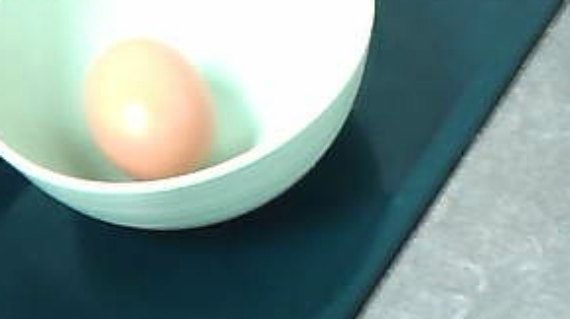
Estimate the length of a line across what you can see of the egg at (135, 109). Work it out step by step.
True span ≈ 4.1 cm
Edges: (88, 116), (211, 99)
Span in the image = √((211 − 88)² + (116 − 99)²) = 124 px
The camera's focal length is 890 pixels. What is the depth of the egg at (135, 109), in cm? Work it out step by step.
Depth = focal length × true span / span in the image = 890 × 4.1 / 124 = 29.4 cm
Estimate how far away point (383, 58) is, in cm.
33.8
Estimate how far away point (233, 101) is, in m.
0.328
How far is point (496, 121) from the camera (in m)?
0.319
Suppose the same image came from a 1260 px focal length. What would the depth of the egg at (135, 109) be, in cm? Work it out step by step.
Depth = focal length × true span / span in the image = 1260 × 4.1 / 124 = 41.7 cm
